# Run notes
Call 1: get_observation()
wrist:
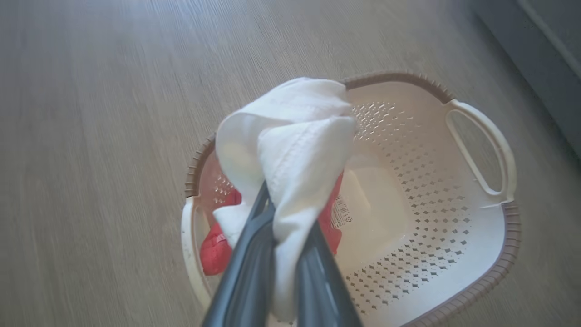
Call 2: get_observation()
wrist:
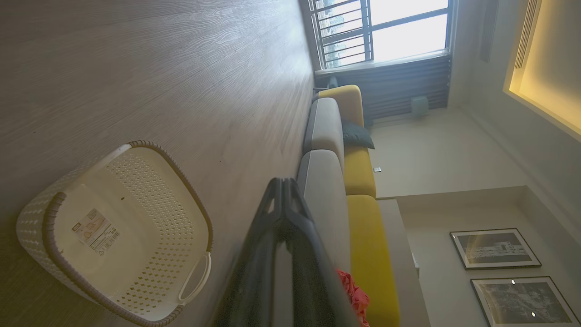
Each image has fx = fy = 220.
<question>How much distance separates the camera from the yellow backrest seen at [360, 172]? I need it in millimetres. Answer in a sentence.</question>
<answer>Its depth is about 2442 mm.</answer>
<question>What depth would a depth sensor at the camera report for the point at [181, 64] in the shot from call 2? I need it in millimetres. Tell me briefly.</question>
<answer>Maybe 722 mm.</answer>
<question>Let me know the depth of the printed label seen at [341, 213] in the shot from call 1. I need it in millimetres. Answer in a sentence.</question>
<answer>I'd say 339 mm.</answer>
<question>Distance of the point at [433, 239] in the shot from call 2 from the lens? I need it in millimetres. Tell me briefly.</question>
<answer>Estimated at 2425 mm.</answer>
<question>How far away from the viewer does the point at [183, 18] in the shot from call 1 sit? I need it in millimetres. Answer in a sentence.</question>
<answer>I'd say 453 mm.</answer>
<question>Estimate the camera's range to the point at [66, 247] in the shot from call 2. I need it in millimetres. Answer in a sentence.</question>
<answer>That's 361 mm.</answer>
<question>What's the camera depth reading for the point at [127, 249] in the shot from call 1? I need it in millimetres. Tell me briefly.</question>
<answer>Close to 335 mm.</answer>
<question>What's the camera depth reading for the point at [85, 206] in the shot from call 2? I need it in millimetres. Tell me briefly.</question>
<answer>About 403 mm.</answer>
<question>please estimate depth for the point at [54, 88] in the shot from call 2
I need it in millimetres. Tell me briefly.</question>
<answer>Estimated at 388 mm.</answer>
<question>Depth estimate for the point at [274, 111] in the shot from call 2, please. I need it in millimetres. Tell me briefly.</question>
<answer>Close to 1542 mm.</answer>
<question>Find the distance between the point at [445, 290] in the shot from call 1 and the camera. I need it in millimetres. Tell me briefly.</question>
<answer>About 201 mm from the camera.</answer>
